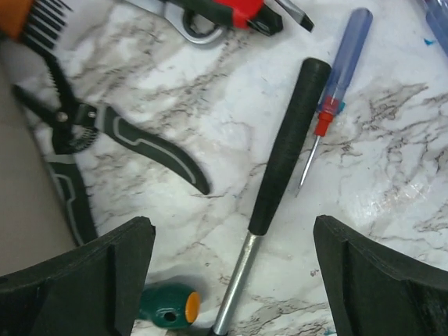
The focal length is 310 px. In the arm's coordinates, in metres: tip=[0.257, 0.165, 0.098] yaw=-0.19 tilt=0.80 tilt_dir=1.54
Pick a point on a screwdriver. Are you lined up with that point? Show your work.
Screwdriver: pixel (361, 18)
Where the gripper would land, going straight down: (254, 202)
Error right in the image ≈ 0.072 m
Error up in the image ≈ 0.122 m
Image right, in the arm's axes = (cos(yaw), sin(yaw)) = (cos(-0.19), sin(-0.19)) = (0.982, -0.189)
Image up, in the arm's axes = (-sin(yaw), cos(yaw)) = (0.189, 0.982)
Move = error right × image right + error up × image up = 0.072 × (0.982, -0.189) + 0.122 × (0.189, 0.982) = (0.094, 0.106) m
New position = tip + move = (0.257, 0.165) + (0.094, 0.106) = (0.351, 0.271) m
Distance to move = √(0.094² + 0.106²) = 0.142 m
Lined up (within 0.02 m)? 0.142 ≥ 0.02, so no
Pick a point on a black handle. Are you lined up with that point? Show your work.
Black handle: pixel (314, 73)
Where the gripper would land, going straight down: (254, 202)
Error right in the image ≈ 0.042 m
Error up in the image ≈ 0.087 m
Image right, in the arm's axes = (cos(yaw), sin(yaw)) = (cos(-0.19), sin(-0.19)) = (0.982, -0.189)
Image up, in the arm's axes = (-sin(yaw), cos(yaw)) = (0.189, 0.982)
Move = error right × image right + error up × image up = 0.042 × (0.982, -0.189) + 0.087 × (0.189, 0.982) = (0.058, 0.077) m
New position = tip + move = (0.257, 0.165) + (0.058, 0.077) = (0.315, 0.242) m
Distance to move = √(0.058² + 0.077²) = 0.096 m
Lined up (within 0.02 m)? 0.096 ≥ 0.02, so no
